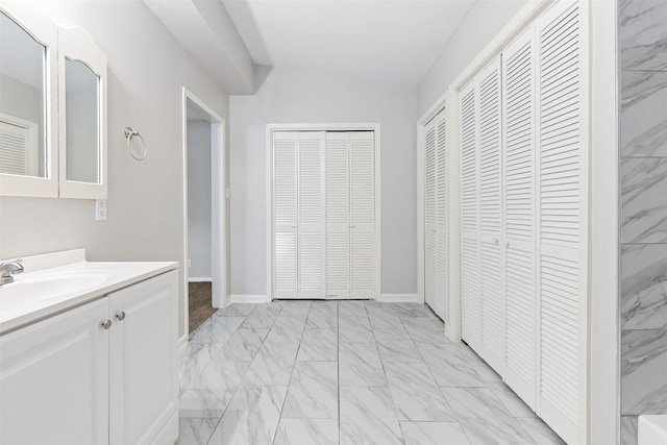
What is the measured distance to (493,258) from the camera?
219 cm

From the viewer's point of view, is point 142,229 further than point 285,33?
No

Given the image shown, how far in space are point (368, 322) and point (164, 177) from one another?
225 centimetres

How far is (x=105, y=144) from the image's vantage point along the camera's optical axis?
1848 millimetres

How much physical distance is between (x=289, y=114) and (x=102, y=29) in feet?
7.68

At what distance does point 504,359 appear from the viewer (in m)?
2.05

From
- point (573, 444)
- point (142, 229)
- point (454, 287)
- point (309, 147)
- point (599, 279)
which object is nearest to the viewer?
point (599, 279)

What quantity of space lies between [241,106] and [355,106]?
1.38 meters

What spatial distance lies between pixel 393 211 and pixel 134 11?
119 inches

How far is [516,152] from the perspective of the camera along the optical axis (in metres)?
1.90

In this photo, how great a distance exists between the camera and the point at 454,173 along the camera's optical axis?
109 inches

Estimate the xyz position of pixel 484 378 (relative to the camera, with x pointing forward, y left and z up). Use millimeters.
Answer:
(2152, -965, -1001)

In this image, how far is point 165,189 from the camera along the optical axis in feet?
8.36

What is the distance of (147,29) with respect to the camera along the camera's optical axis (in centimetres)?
227

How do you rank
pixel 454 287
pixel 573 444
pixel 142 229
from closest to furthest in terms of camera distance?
pixel 573 444 → pixel 142 229 → pixel 454 287

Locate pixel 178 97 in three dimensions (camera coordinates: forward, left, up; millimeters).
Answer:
(2746, 1265, 1022)

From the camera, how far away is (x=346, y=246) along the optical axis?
164 inches

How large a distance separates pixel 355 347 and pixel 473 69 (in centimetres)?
226

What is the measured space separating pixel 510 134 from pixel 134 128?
2.32 metres

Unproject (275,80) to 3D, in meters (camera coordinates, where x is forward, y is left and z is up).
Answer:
(4.03, 0.69, 1.70)

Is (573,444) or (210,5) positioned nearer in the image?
(573,444)

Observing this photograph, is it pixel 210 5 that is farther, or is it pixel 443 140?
pixel 443 140

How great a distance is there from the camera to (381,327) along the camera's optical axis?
318 centimetres
